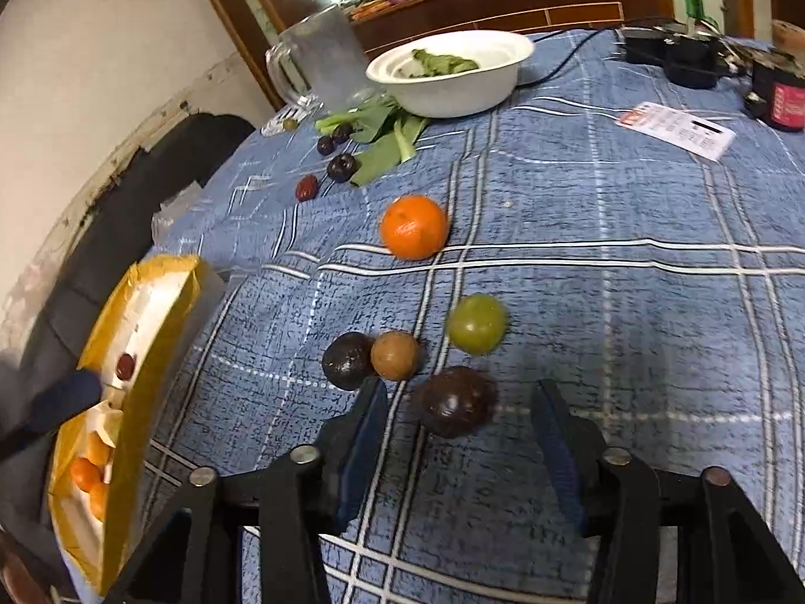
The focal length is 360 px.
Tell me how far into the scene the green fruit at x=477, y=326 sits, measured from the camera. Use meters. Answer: Seen from the camera, the green fruit at x=477, y=326 lies at a depth of 0.142 m.
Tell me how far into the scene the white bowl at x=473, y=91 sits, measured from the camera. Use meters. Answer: Seen from the camera, the white bowl at x=473, y=91 lies at a depth of 0.253 m.
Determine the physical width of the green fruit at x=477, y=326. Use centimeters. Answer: A grasp on the green fruit at x=477, y=326 requires a jaw opening of about 2.3 cm.
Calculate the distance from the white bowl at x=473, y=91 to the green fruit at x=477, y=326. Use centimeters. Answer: Between the white bowl at x=473, y=91 and the green fruit at x=477, y=326, the distance is 20.6 cm.
